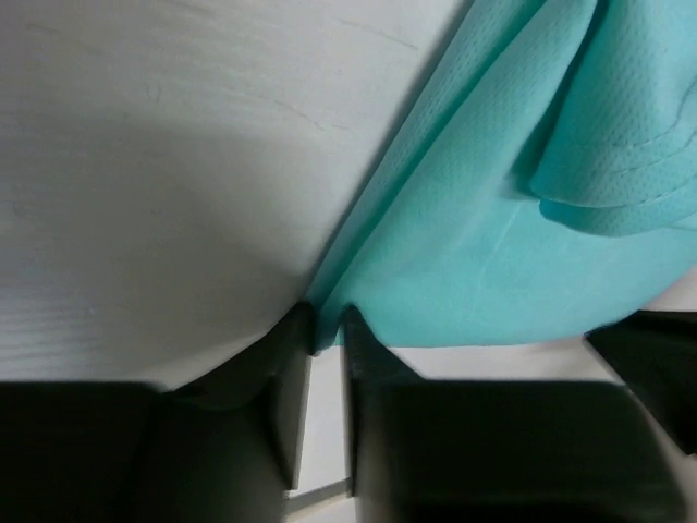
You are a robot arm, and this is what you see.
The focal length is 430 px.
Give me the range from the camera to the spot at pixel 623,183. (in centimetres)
About 11.5 centimetres

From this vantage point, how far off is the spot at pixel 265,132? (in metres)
About 0.096 metres

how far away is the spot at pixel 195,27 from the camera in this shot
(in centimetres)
About 7.5 centimetres

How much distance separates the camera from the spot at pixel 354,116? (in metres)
About 0.103 metres

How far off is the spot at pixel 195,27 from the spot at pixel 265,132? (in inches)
About 1.0 inches

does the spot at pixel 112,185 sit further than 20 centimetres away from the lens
No

